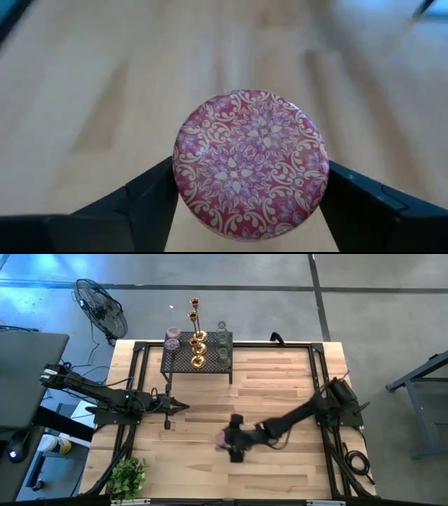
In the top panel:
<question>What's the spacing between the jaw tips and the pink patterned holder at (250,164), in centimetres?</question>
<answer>~2.6 cm</answer>
